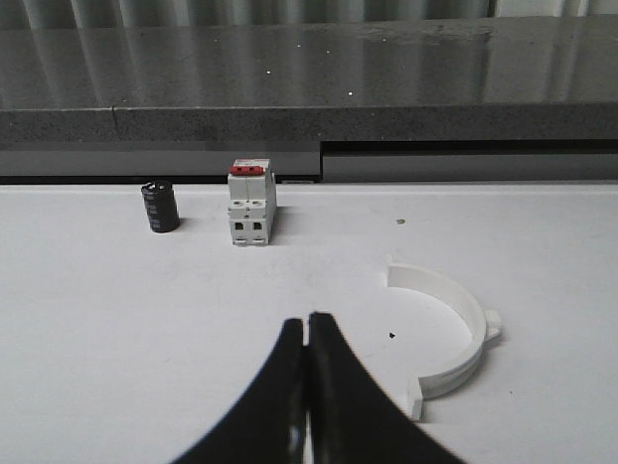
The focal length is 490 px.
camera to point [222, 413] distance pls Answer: It's 308 mm away.
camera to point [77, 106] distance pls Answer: It's 545 mm away.
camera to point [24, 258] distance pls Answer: It's 469 mm away.
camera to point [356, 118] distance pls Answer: It's 519 mm away.
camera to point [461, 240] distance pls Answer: It's 466 mm away.
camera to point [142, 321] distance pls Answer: It's 385 mm away.
